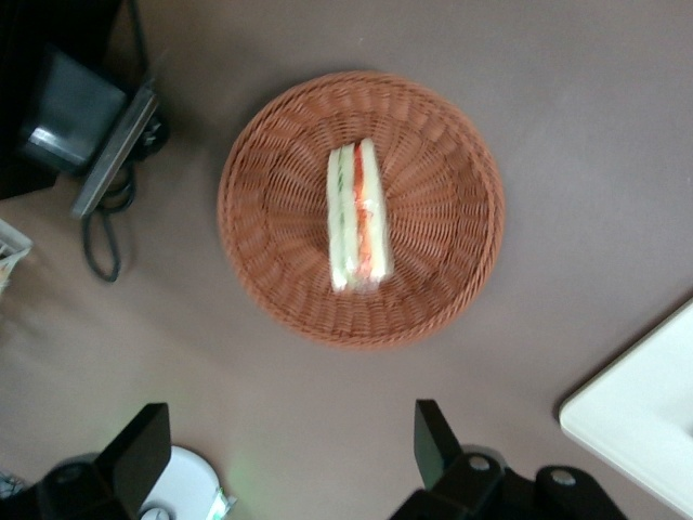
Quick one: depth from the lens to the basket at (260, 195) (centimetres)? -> 47.2cm
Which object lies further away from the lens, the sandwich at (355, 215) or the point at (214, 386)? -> The point at (214, 386)
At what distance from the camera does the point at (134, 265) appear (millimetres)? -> 539mm
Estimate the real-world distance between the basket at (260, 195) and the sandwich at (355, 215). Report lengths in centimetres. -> 13.5cm
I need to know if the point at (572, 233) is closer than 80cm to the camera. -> Yes
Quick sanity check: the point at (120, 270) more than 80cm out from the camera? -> No
